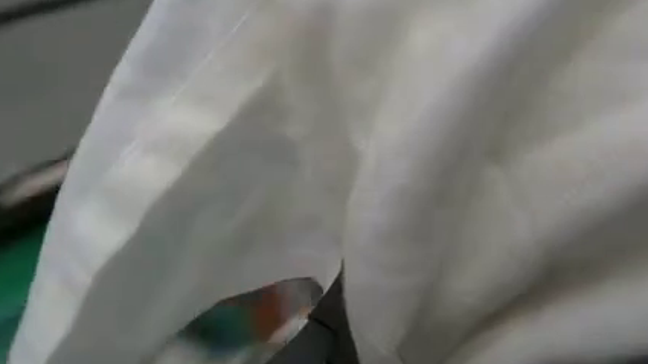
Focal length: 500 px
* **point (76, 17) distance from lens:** 185.1 centimeters
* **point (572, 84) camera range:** 7.0 centimeters
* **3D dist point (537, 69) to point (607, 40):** 1.1 centimeters
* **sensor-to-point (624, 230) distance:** 6.3 centimeters
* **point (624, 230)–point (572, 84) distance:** 2.2 centimeters
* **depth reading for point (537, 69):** 7.0 centimeters
